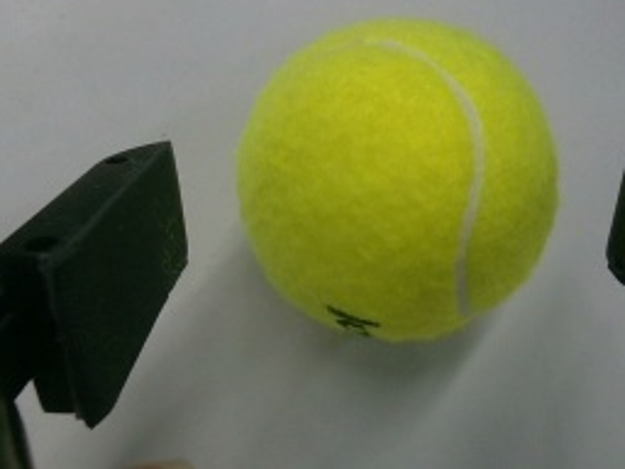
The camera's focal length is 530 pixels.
Q: Width of the tennis ball near <396, 164> please. Report lengths in millimeters.
A: 59 millimeters
Q: Let me know the depth of the tennis ball near <396, 164>. Report lengths in millimeters.
A: 83 millimeters
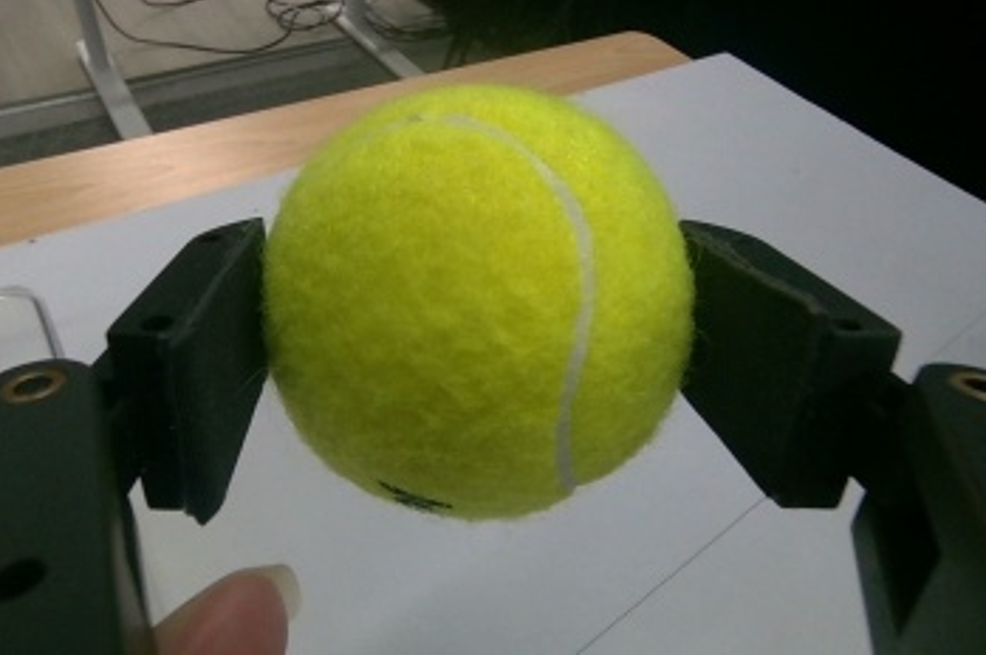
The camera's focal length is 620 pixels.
Q: Let me know the depth of the tennis ball near <476, 272>. Report lengths in millimeters.
A: 80 millimeters
